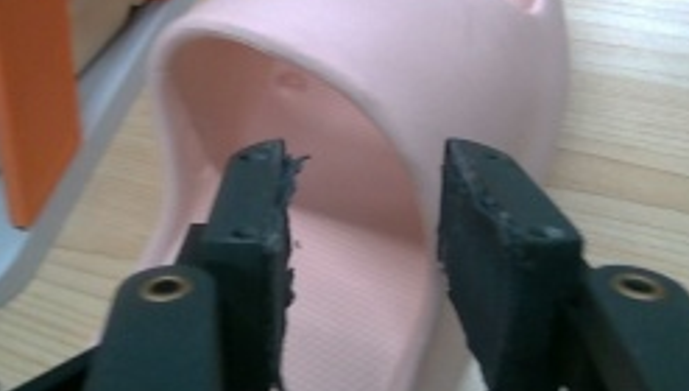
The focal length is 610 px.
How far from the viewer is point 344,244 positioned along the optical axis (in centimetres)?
19.6

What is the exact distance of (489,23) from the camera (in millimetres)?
156

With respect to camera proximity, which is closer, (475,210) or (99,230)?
(475,210)

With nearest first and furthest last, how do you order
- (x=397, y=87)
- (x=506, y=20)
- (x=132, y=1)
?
1. (x=397, y=87)
2. (x=506, y=20)
3. (x=132, y=1)

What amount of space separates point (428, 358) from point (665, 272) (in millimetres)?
76

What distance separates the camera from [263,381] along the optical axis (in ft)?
0.26

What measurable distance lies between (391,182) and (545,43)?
0.06m

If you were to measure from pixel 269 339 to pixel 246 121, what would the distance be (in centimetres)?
12.4

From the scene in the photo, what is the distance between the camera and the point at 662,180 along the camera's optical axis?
19.0cm

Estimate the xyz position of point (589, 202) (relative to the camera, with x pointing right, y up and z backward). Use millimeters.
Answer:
(75, -2, -190)

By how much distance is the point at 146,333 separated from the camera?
0.06 m

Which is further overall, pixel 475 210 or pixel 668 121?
pixel 668 121

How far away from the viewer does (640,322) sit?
66 mm

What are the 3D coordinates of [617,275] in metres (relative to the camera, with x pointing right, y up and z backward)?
(0.032, -0.009, -0.074)

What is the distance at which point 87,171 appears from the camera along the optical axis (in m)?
0.22

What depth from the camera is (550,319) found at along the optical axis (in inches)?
2.99

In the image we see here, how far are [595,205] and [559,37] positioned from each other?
0.172 feet

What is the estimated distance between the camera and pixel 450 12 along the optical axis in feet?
0.49

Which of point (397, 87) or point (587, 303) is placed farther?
point (397, 87)

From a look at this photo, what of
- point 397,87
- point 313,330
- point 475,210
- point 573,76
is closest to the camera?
point 475,210

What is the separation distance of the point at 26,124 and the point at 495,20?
5.73 inches

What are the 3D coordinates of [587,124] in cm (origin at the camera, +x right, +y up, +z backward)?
(8.0, 2.4, -20.3)

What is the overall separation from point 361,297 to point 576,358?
0.12m
